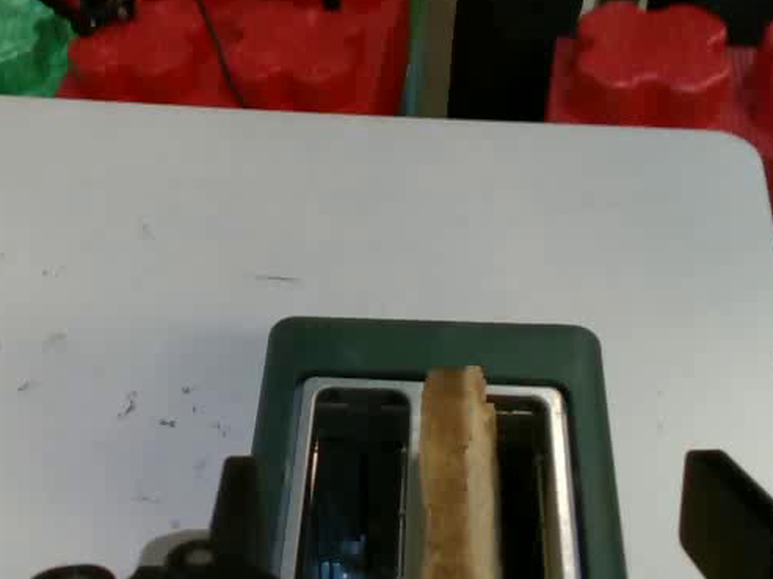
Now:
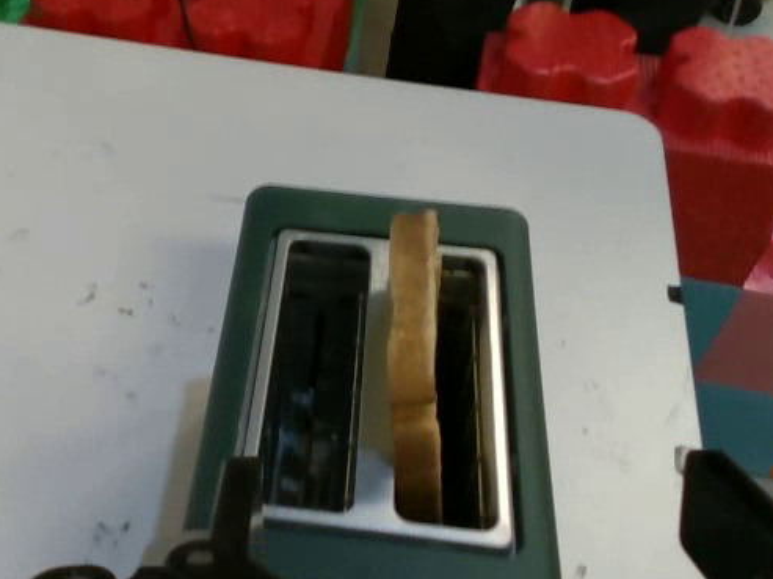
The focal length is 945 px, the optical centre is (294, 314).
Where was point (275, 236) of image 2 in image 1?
[300, 383]
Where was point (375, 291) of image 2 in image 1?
[417, 452]
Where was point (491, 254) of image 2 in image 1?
[555, 392]
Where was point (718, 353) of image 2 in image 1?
out of view
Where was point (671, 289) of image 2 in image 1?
out of view
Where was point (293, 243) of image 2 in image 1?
[320, 392]
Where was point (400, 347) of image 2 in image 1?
[437, 577]
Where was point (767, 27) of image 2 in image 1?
out of view
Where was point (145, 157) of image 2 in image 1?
[183, 237]
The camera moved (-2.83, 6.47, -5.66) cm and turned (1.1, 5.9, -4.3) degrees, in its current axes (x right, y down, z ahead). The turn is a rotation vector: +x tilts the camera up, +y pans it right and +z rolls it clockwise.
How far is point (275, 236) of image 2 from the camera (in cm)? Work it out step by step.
Same point in image 1: (300, 383)
Lens distortion: small
Without the rotation = (300, 383) rotated by (-1.1, -5.9, 4.3) degrees = (196, 398)
Disparity in y = 398 - 236 = 162 px
Pixels from centre = 398 - 314 = 84 px
Depth = (focal length * move down - pixels from centre * move ahead) / disparity = (945 * 6.47 - 84 * (-5.66)) / 162 = (6114.15 - (-475.44)) / 162 = 6589.59 / 162 = 40.7 cm
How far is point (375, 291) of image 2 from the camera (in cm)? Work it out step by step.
Same point in image 1: (417, 452)
Lens distortion: small
Without the rotation = (417, 452) rotated by (-1.1, -5.9, 4.3) degrees = (308, 475)
Disparity in y = 475 - 291 = 184 px
Pixels from centre = 475 - 314 = 161 px
Depth = (focal length * move down - pixels from centre * move ahead) / disparity = (945 * 6.47 - 161 * (-5.66)) / 184 = (6114.15 - (-911.26)) / 184 = 7025.41 / 184 = 38.2 cm
